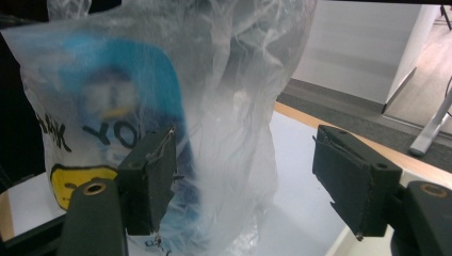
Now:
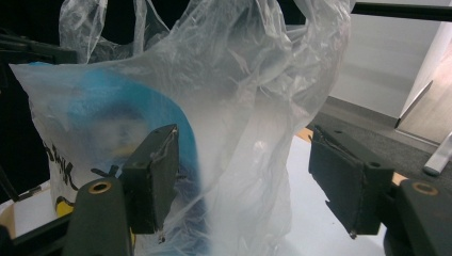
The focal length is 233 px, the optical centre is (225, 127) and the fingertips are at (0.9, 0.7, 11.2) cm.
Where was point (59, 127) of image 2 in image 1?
[51, 91]
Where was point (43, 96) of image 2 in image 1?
[34, 59]
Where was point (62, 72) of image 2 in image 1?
[51, 29]
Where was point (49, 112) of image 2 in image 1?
[41, 76]
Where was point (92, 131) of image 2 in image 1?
[83, 93]
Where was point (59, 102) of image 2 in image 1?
[50, 64]
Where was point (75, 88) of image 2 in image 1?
[64, 45]
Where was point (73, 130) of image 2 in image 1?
[64, 92]
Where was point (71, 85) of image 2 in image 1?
[61, 43]
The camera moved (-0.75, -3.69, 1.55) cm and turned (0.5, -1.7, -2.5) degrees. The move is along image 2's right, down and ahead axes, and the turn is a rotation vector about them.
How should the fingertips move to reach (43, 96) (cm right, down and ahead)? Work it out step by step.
In image 1: (34, 59)
Lens distortion: small
With the camera's turn undone = (34, 59) rotated by (-0.5, 1.7, 2.5) degrees = (49, 55)
Shift in y = 55 − 96 = -41 px
Pixels from centre = 55 − 127 = -72 px
Depth = (focal length × move down − pixels from centre × move ahead) / shift = (233 × (-3.69) − (-72) × 1.55) / (-41) = (-859.77 − (-111.6)) / (-41) = -748.17 / (-41) = 18.2 cm
Right of the camera ≈ -14.4 cm
Down from the camera ≈ -2.5 cm
From the fingertips = (right, down, depth) − fingertips = (-14.4, -2.5, 18.2) − (0.9, 0.7, 11.2) = (-15.3, -3.2, 7.0) cm
Between the fingers? no
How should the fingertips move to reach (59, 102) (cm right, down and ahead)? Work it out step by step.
In image 1: (50, 64)
Lens distortion: small
With the camera's turn undone = (50, 64) rotated by (-0.5, 1.7, 2.5) degrees = (64, 60)
Shift in y = 60 − 102 = -42 px
Pixels from centre = 60 − 127 = -67 px
Depth = (focal length × move down − pixels from centre × move ahead) / shift = (233 × (-3.69) − (-67) × 1.55) / (-42) = (-859.77 − (-103.85)) / (-42) = -755.92 / (-42) = 18.0 cm
Right of the camera ≈ -13.0 cm
Down from the camera ≈ -1.9 cm
From the fingertips = (right, down, depth) − fingertips = (-13.0, -1.9, 18.0) − (0.9, 0.7, 11.2) = (-13.9, -2.6, 6.8) cm
Between the fingers? no
